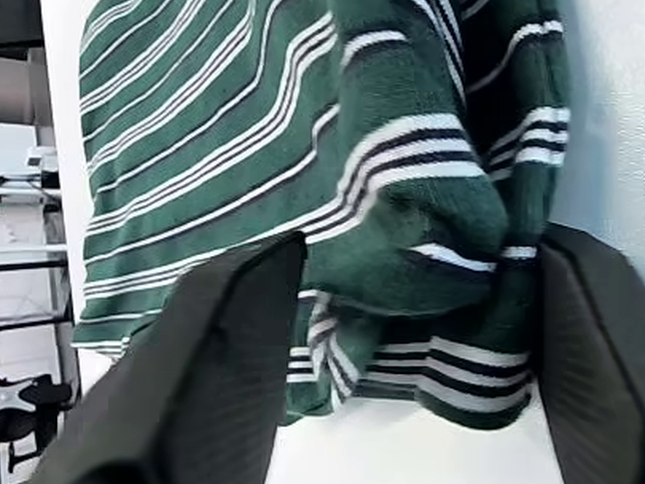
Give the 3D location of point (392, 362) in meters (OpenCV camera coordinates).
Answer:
(0.015, 0.025, 0.102)

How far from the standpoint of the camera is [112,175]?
0.31 metres

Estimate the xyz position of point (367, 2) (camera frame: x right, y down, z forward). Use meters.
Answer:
(0.008, -0.043, 0.084)

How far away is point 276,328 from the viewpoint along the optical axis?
8.3cm

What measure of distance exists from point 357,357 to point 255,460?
0.108 feet

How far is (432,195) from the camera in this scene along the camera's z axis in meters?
0.07

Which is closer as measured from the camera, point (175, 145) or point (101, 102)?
point (175, 145)

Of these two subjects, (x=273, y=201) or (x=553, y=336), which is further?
(x=273, y=201)

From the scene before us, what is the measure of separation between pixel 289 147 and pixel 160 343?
9.3 centimetres

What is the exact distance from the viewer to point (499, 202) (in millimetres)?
77

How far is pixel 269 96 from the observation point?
0.16m

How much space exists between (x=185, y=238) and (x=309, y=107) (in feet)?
0.35

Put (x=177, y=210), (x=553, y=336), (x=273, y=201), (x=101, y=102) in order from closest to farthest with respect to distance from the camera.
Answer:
1. (x=553, y=336)
2. (x=273, y=201)
3. (x=177, y=210)
4. (x=101, y=102)

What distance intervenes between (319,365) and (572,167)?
0.254 feet

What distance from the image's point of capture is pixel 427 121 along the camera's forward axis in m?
0.08

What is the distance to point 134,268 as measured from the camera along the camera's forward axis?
0.882ft

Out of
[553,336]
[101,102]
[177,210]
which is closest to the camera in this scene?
[553,336]

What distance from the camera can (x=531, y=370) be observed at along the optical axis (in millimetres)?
83

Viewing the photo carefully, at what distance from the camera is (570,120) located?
3.22 inches

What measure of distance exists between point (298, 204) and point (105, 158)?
21.7 centimetres

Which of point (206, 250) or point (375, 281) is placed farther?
point (206, 250)

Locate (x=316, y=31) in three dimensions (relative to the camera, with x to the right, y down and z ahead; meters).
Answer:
(-0.002, -0.056, 0.125)
